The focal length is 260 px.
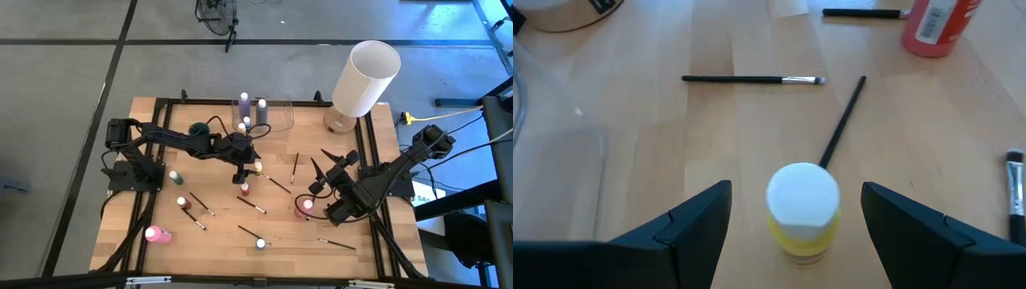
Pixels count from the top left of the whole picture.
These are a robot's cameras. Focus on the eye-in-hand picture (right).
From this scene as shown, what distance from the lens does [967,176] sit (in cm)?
18.9

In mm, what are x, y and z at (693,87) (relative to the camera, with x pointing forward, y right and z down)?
(262, -80, -60)

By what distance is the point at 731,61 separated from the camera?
0.900ft

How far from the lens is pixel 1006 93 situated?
0.220 m

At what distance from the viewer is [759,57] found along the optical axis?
0.897 ft

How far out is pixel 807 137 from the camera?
22.0 centimetres

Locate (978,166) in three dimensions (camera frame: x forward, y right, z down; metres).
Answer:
(0.192, 0.155, 0.015)

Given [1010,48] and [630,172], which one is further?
[1010,48]

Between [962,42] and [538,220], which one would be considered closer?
[538,220]

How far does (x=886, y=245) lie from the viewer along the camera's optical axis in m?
0.086

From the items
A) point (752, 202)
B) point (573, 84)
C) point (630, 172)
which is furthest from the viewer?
point (573, 84)

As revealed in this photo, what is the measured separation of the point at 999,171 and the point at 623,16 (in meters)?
0.435

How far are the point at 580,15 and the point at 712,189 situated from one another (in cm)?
36.5

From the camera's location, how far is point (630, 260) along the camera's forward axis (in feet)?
0.145

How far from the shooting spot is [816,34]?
0.924 feet

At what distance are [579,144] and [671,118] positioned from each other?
0.090 metres

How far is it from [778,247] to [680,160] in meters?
0.110
